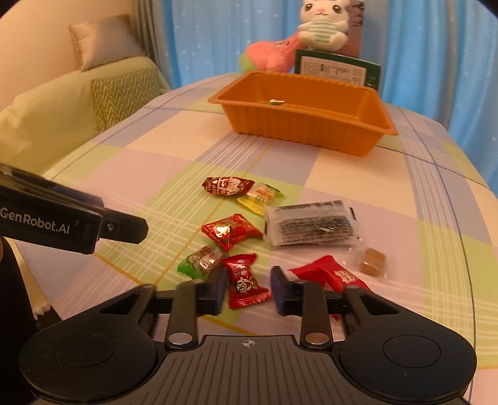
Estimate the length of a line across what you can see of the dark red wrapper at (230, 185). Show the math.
Real size ≈ 5.1 cm
Endpoints: (203, 187), (252, 185)
Size in the image = √((252 - 203)² + (187 - 185)²) = 49 px
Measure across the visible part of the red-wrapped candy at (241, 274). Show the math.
Real size ≈ 3.7 cm
Endpoints: (236, 255), (251, 304)
Size in the image = √((251 - 236)² + (304 - 255)²) = 51 px
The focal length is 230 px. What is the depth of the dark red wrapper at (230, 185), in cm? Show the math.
Depth = focal length × real size / size in the image = 230 × 5.1 / 49 = 23.9 cm
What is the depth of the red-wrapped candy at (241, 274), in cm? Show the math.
Depth = focal length × real size / size in the image = 230 × 3.7 / 51 = 16.7 cm
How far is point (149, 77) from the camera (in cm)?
105.5
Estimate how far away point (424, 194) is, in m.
0.254
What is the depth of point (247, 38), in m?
0.822
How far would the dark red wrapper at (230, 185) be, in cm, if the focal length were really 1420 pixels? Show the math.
Depth = focal length × real size / size in the image = 1420 × 5.1 / 49 = 147.8 cm
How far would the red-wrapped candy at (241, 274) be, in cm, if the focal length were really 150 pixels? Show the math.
Depth = focal length × real size / size in the image = 150 × 3.7 / 51 = 10.9 cm
